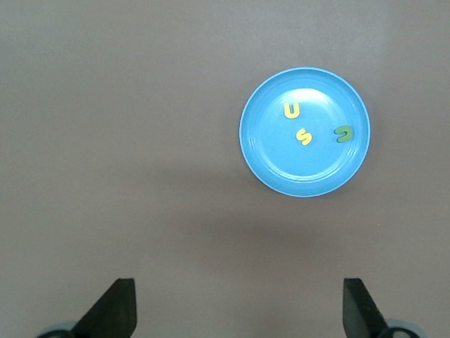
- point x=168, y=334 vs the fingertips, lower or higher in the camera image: lower
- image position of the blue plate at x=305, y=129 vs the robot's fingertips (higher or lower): higher
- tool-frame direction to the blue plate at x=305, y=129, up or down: up
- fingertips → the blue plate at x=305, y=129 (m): 0.408
